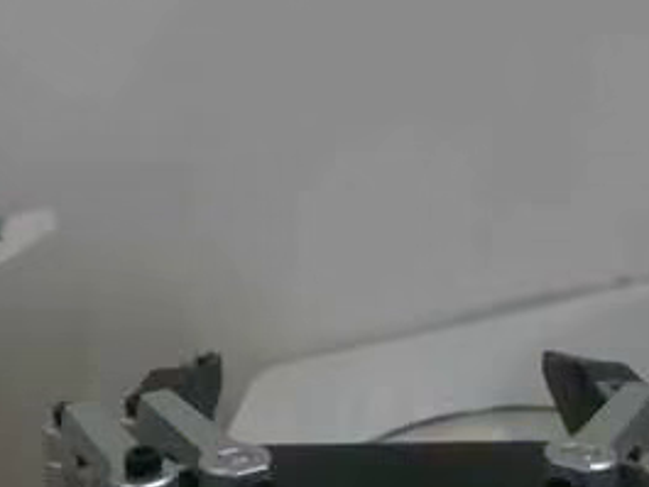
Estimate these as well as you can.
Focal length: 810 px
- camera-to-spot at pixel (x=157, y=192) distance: 28.8 inches
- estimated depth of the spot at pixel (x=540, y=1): 25.1 inches
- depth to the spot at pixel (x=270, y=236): 28.7 inches
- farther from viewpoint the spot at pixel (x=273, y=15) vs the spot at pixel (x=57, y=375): the spot at pixel (x=57, y=375)
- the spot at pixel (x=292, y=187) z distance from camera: 28.0 inches
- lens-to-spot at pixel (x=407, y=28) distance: 25.9 inches
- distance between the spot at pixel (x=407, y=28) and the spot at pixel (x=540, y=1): 4.3 inches
